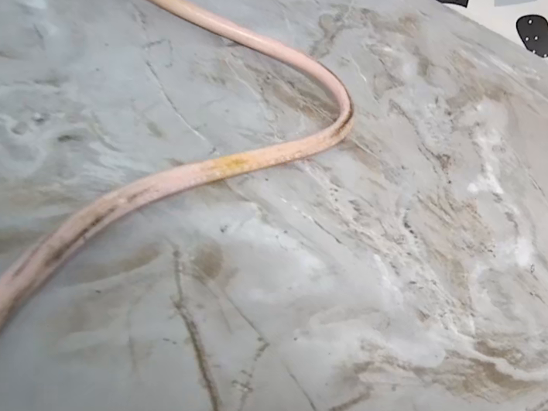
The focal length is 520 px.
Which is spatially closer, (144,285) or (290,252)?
(144,285)

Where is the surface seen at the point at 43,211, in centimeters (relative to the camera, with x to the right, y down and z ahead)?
(-5.9, 0.4, 17.2)

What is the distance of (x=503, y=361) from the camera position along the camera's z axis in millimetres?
175

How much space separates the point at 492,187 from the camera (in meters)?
0.25

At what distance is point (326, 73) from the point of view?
262 mm

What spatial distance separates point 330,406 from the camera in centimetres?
14.8

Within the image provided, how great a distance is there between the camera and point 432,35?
345 mm

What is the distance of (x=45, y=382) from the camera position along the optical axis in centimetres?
13.9

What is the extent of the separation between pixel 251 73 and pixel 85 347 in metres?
0.14

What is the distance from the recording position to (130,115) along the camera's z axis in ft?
0.69

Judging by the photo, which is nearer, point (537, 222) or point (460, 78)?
point (537, 222)

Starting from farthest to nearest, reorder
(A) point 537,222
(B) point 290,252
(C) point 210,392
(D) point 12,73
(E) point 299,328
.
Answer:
(A) point 537,222, (D) point 12,73, (B) point 290,252, (E) point 299,328, (C) point 210,392

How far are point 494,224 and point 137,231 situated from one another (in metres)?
0.15

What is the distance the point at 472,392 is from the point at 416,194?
9.1 cm

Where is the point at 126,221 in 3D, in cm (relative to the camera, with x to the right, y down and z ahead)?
(-4.0, 0.6, 17.8)

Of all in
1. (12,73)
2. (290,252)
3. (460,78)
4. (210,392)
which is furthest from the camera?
(460,78)

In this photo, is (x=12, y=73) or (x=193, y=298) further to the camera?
(x=12, y=73)

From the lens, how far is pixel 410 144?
0.25m

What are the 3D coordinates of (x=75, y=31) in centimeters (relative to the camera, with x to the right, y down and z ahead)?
(-6.3, -5.4, 23.1)

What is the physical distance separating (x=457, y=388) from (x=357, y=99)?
0.479 feet

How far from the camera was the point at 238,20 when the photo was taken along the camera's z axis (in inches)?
10.79

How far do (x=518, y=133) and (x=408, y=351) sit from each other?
0.19m
